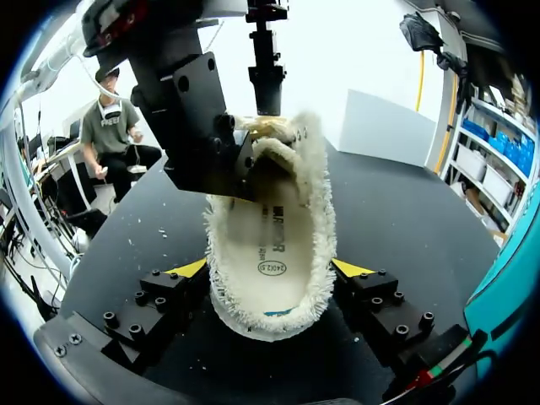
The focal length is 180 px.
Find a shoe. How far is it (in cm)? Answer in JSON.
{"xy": [267, 240], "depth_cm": 12.1}
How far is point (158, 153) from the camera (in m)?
1.09
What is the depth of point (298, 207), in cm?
13.8
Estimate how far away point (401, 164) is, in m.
0.34
